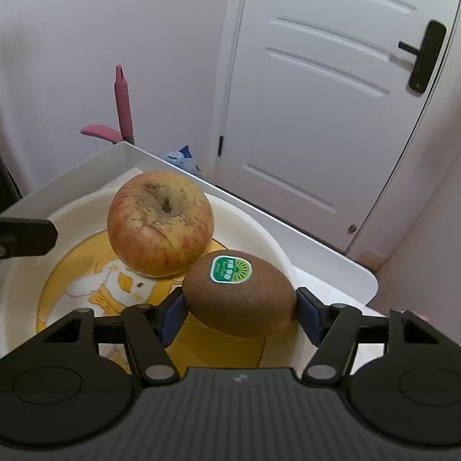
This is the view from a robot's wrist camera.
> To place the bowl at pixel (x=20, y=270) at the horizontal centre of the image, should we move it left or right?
right
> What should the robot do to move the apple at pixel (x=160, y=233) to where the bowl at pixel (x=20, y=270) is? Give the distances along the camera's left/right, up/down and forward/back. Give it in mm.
106 millimetres to the left, then 26 millimetres down, then 7 millimetres back
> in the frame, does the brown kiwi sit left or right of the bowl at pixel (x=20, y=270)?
right
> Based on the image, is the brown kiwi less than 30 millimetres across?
no
